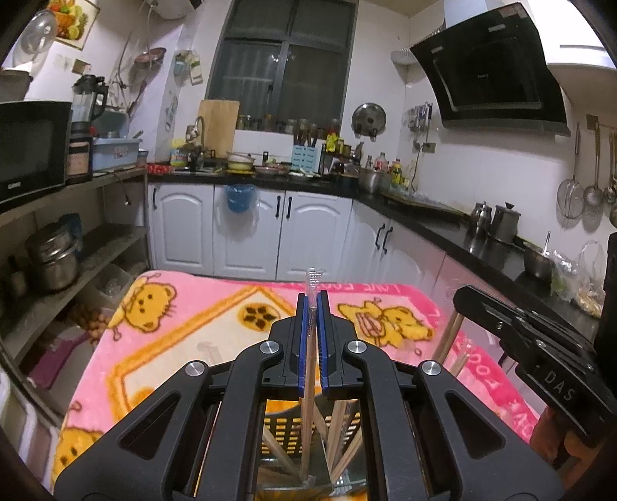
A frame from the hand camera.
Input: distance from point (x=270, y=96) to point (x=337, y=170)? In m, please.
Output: 0.85
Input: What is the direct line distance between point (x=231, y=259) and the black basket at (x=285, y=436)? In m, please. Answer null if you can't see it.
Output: 1.32
